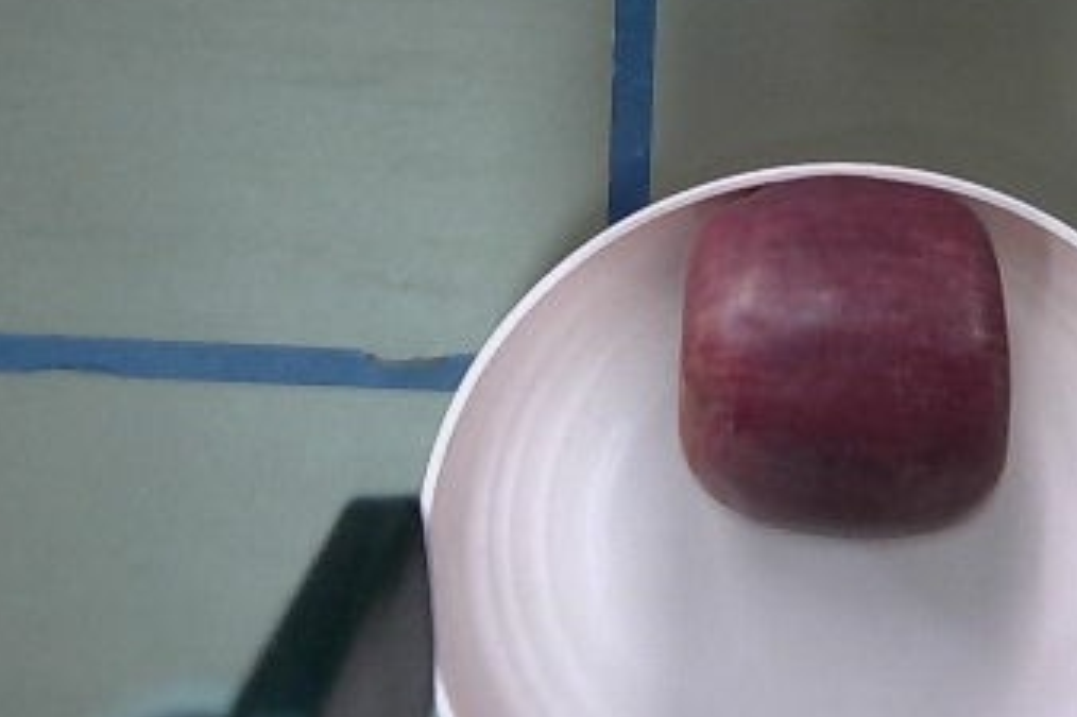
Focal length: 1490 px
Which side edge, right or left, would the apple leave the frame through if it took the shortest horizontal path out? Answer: right
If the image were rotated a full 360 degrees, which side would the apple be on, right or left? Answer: right
